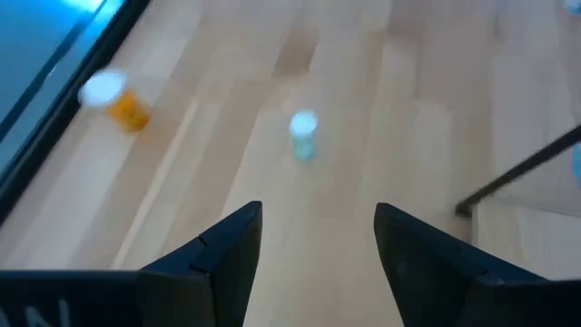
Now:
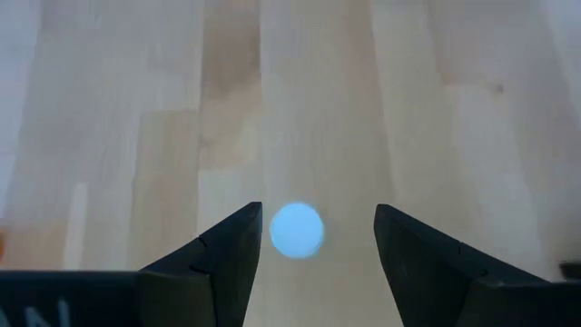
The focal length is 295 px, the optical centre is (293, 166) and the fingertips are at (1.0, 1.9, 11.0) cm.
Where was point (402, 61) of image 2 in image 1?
[393, 82]
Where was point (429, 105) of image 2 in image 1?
[402, 109]
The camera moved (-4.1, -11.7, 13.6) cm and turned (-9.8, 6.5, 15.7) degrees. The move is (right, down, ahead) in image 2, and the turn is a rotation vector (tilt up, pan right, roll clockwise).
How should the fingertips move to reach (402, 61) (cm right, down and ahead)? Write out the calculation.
In image 1: (393, 82)
Lens distortion: small
With the camera's turn undone = (393, 82) rotated by (9.8, -6.5, -15.7) degrees = (329, 7)
Disparity in x = 329 - 402 = -73 px
Pixels from centre = 329 - 293 = 36 px
Depth = (focal length · move right - pixels from centre · move ahead) / disparity = (295 · (-4.1) - 36 · 13.6) / (-73) = (-1209.5 - 489.6) / (-73) = -1699.1 / (-73) = 23.3 cm
Right of the camera = (x - centre x) · depth / focal length = (402 - 293) · 23.3 / 295 = 8.6 cm
Down from the camera = (y - centre y) · depth / focal length = (61 - 166) · 23.3 / 295 = -8.3 cm
Offset = (right, down, depth) - fingertips = (8.6, -8.3, 23.3) - (1.0, 1.9, 11.0) = (7.6, -10.2, 12.3) cm
Between the fingers? no
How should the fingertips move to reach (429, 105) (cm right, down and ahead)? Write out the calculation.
In image 1: (402, 109)
Lens distortion: small
With the camera's turn undone = (402, 109) rotated by (9.8, -6.5, -15.7) degrees = (344, 34)
Disparity in x = 344 - 429 = -85 px
Pixels from centre = 344 - 293 = 51 px
Depth = (focal length · move right - pixels from centre · move ahead) / disparity = (295 · (-4.1) - 51 · 13.6) / (-85) = (-1209.5 - 693.6) / (-85) = -1903.1 / (-85) = 22.4 cm
Right of the camera ≈ 10.5 cm
Down from the camera ≈ -4.6 cm
Offset = (right, down, depth) - fingertips = (10.5, -4.6, 22.4) - (1.0, 1.9, 11.0) = (9.5, -6.5, 11.4) cm
Between the fingers? no
